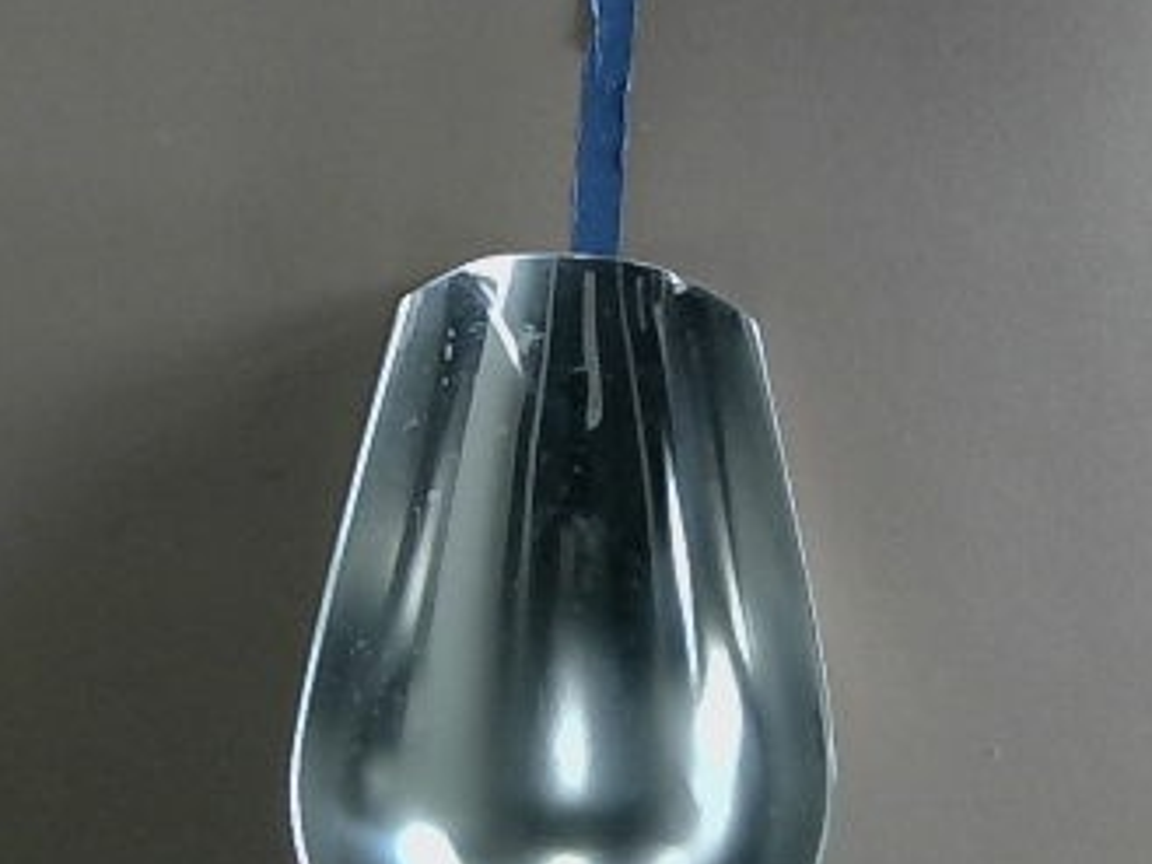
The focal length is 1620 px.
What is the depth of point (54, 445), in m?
0.329
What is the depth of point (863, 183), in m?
0.338
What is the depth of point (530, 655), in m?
0.307
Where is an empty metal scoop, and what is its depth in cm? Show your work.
Pixel: (565, 708)
Endpoints: (309, 661), (821, 661)
Size in pixels = 821 - 309 = 512 px
Actual size ≈ 9.8 cm
Distance from the camera = focal length × actual size / size in pixels = 1620 × 9.8 / 512 = 31.0 cm
